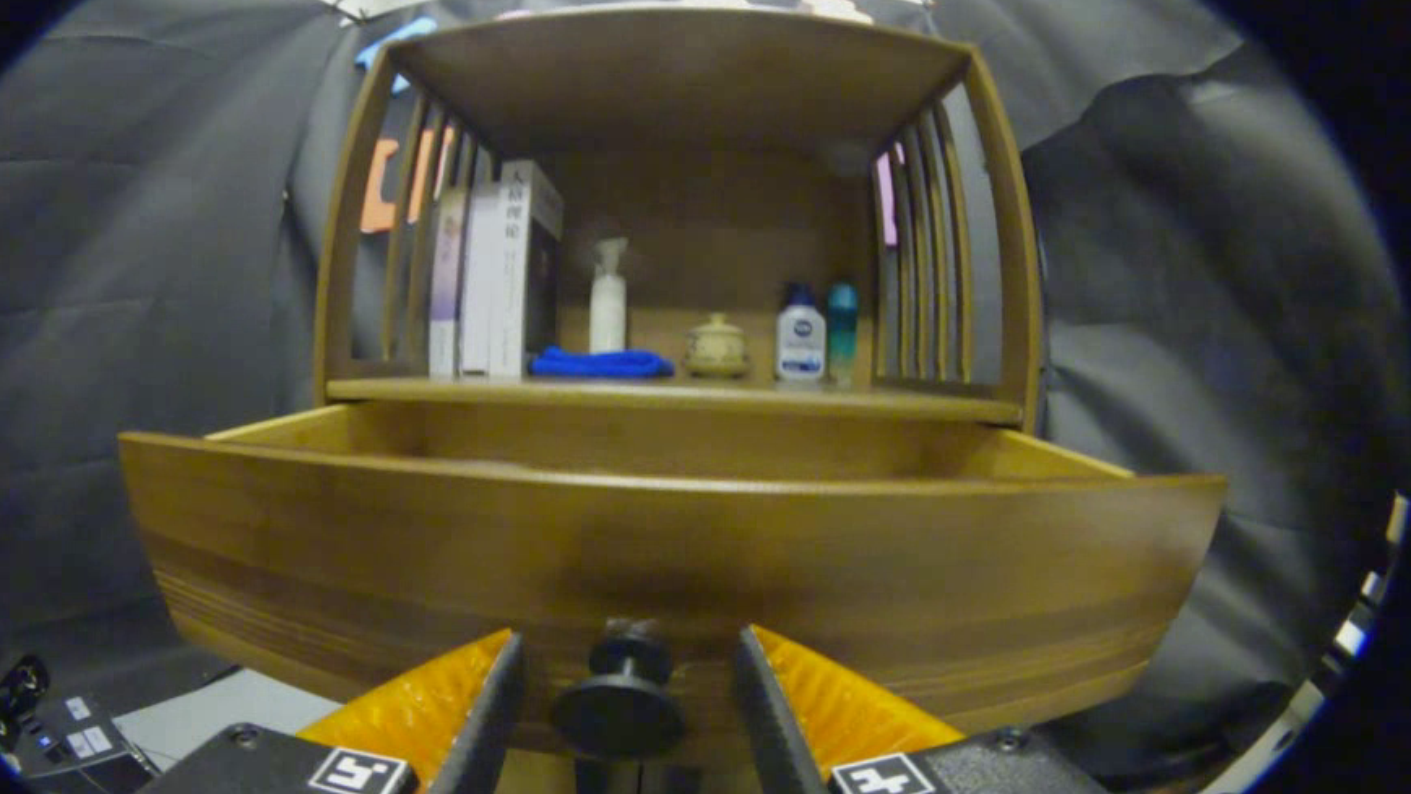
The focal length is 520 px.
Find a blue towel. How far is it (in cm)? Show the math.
Pixel: (622, 364)
Opposite edges: (533, 360), (671, 366)
Size in pixels = sqrt((671 - 533)**2 + (366 - 360)**2) = 138 px
Real size ~ 14.6 cm
Distance = focal length * real size / size in pixels = 520 * 14.6 / 138 = 55.0 cm
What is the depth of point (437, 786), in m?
0.064
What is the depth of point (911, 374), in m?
0.528
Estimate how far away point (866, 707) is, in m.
0.092
